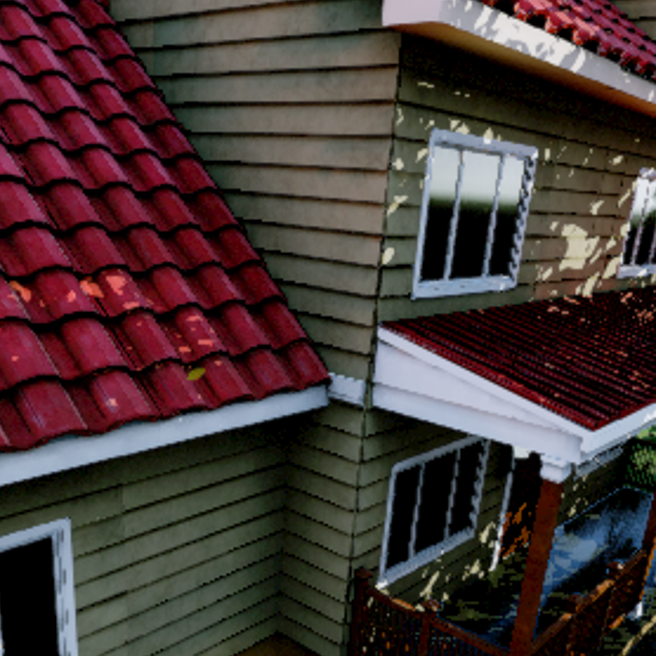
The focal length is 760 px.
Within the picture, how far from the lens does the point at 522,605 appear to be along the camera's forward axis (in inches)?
235

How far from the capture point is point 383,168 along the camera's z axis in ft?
21.4

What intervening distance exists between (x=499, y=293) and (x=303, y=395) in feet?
8.97

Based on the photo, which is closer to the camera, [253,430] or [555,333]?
[253,430]

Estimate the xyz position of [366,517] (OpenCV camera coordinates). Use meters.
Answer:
(0.38, 1.86, 7.14)

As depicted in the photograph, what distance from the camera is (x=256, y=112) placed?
739 cm

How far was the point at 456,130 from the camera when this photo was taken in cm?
713

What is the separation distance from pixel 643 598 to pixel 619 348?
361 centimetres

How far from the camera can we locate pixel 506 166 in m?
8.04

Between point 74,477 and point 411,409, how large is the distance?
286cm

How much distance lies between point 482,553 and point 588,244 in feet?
13.4

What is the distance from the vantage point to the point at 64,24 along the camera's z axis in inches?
307

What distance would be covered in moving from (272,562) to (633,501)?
767cm

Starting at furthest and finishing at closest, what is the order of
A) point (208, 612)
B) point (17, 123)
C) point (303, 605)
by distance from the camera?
point (303, 605) > point (208, 612) > point (17, 123)

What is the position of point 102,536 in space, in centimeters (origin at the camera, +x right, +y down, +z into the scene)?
(-182, 169, 585)

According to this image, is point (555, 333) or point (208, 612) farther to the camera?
point (555, 333)

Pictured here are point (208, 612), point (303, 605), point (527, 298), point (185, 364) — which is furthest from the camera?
point (527, 298)

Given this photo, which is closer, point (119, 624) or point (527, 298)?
point (119, 624)

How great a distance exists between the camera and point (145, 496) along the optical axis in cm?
613

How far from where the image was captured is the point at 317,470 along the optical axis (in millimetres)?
7236

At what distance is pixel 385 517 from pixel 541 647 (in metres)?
1.92

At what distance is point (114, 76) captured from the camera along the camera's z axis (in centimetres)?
791

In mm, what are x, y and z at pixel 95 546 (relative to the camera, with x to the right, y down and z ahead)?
(-1872, 1756, 5800)
